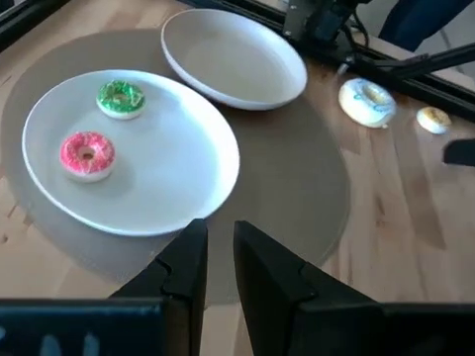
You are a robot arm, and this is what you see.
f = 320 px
Seen in the photo, is the plate seen at [169, 183] positioned left or right of the pink-and-white donut seen at [88, 152]?
Answer:
right
Would the green donut seen at [121, 95] need to be nudged right or left to be horizontally centred in the image?
Answer:
right
Is the green donut seen at [121, 95] too big across to fit between gripper fingers set to 7 centimeters?
Answer:
no
Is the pink-and-white donut seen at [88, 152] too wide for the jaws at an opening of 3 centimeters?
Answer:
yes
Vertically in the frame, which direction is the green donut seen at [121, 95] from the plate seen at [169, 183]: down or up?
Answer:
up
For the green donut seen at [121, 95] to reach the pink-and-white donut seen at [88, 152], which vertical direction in the image does it need to move?
Answer:
down
